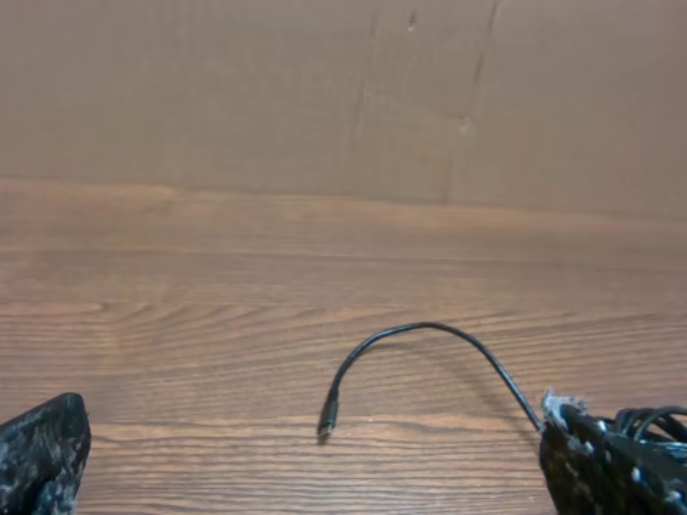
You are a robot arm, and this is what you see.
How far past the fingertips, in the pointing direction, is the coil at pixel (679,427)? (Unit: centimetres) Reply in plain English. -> 14.9 cm.
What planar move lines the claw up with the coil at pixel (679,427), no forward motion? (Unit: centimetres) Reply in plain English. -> Roughly 23.1 cm right and 15.6 cm down.
